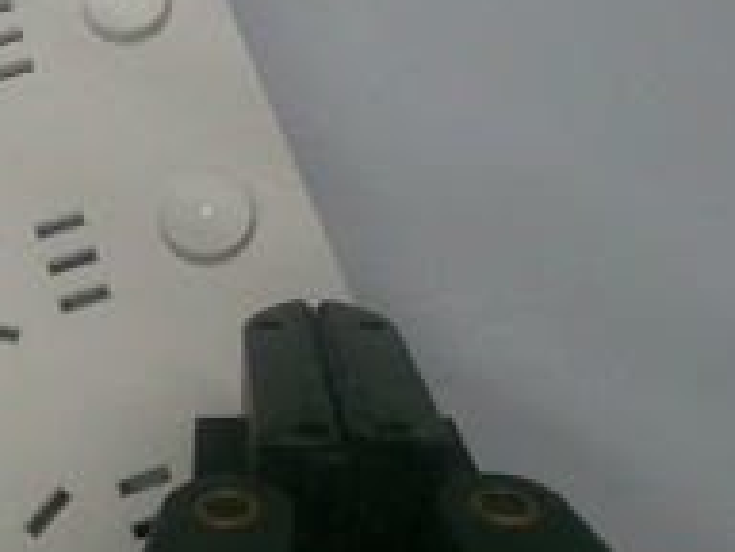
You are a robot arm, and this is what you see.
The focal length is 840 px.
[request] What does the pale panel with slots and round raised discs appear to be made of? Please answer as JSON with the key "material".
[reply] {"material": "plastic"}
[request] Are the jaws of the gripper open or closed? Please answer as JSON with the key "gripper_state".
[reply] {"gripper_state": "closed"}
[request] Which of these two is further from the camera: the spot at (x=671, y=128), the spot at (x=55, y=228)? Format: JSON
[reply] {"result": "spot at (x=671, y=128)"}
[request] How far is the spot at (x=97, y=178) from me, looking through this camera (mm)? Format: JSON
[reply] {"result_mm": 126}
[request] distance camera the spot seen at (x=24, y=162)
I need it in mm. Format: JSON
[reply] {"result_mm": 125}
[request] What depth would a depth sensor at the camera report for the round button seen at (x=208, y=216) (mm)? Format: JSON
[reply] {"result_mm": 126}
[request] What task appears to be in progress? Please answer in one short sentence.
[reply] The gripper appears to be positioned over or near a pale slotted panel, but the exact task is unclear.
